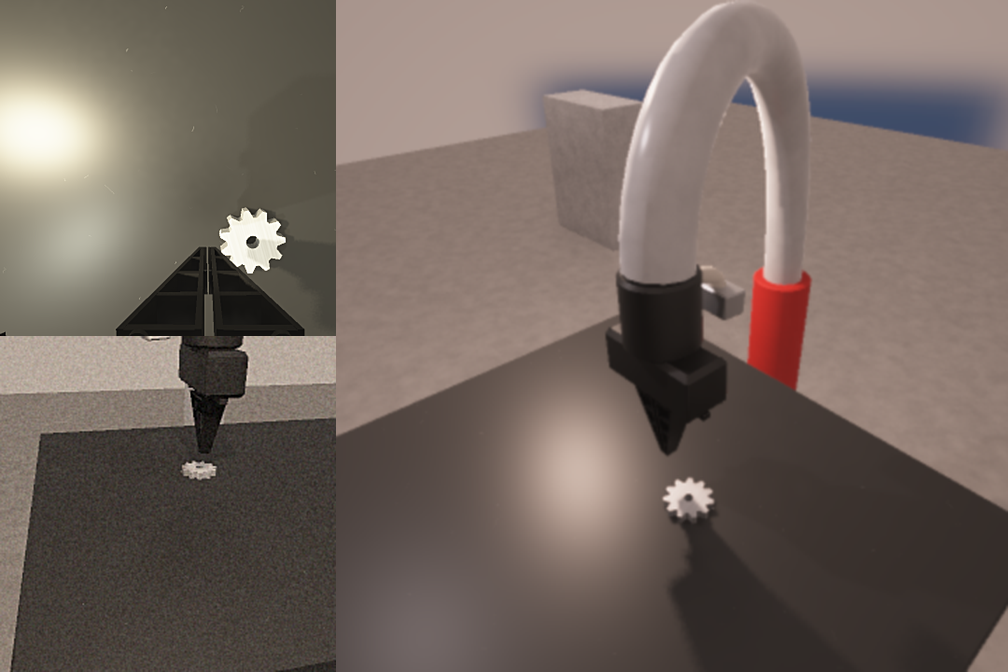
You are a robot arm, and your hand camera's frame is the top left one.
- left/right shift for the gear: 3.4 cm right
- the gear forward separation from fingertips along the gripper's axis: 3.3 cm
